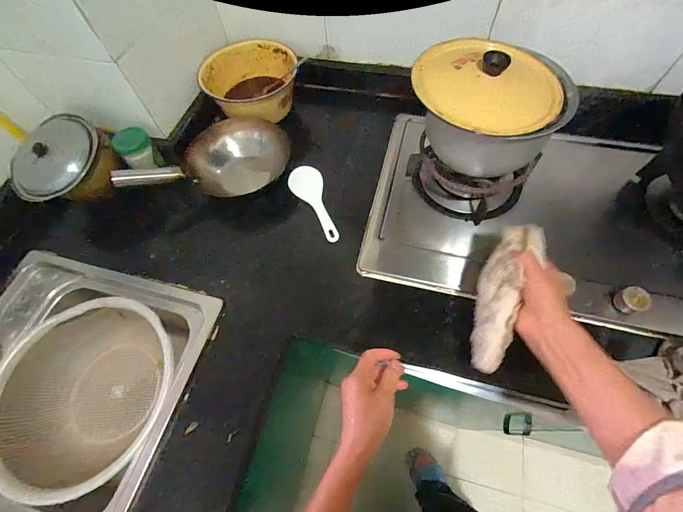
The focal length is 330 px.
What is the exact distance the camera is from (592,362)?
1.087 ft

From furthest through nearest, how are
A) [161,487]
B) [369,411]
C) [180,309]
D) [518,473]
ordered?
[518,473] > [180,309] > [161,487] > [369,411]

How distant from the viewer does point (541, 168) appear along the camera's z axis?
713 mm

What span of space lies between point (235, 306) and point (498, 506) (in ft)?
3.357

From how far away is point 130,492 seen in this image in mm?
429

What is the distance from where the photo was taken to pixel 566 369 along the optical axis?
1.127ft

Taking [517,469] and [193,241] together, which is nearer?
[193,241]

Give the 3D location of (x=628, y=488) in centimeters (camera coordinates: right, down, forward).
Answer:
(24.1, 19.5, 27.9)

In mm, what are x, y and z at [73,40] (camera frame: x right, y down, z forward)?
(-545, -438, 674)

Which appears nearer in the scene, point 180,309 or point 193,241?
point 180,309

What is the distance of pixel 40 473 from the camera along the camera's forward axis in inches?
19.83

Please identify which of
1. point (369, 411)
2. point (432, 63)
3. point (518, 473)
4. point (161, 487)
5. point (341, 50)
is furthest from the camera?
point (518, 473)

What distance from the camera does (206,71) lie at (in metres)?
0.723

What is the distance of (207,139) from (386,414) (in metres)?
0.570

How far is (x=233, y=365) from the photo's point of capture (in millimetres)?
530

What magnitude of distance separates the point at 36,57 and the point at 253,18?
0.451 metres

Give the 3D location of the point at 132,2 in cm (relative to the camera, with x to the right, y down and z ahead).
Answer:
(-35.3, -42.7, 56.1)

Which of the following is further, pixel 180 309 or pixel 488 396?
pixel 180 309

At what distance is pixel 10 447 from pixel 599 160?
111.9 centimetres

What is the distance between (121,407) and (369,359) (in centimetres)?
48.4

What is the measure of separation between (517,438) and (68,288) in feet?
4.107

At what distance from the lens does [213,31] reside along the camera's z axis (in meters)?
0.749

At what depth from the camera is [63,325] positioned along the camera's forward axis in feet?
1.905
